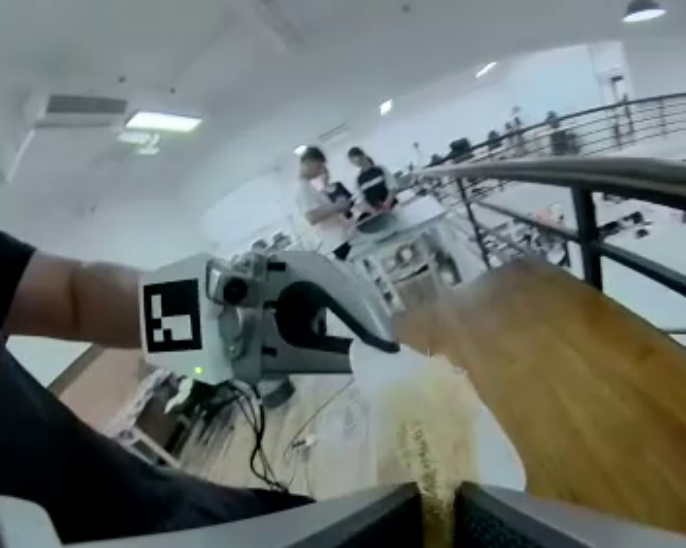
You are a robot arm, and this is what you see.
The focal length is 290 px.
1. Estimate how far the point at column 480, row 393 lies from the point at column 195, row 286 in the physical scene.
roughly 0.494m
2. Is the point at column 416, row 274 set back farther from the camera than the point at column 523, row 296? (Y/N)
Y
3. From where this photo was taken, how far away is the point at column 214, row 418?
roughly 3.013m
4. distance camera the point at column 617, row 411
roughly 0.273m
